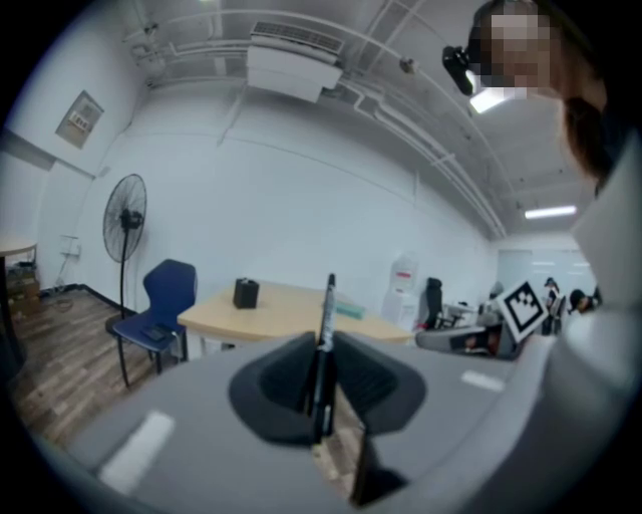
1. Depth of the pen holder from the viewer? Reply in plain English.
That's 0.58 metres.
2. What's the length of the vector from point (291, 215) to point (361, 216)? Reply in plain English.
It's about 0.79 metres.
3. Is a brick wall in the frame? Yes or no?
No.
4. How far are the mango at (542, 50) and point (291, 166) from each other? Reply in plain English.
This photo doesn't show any mango.
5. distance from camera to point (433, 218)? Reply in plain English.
It's roughly 2.12 metres from the lens.
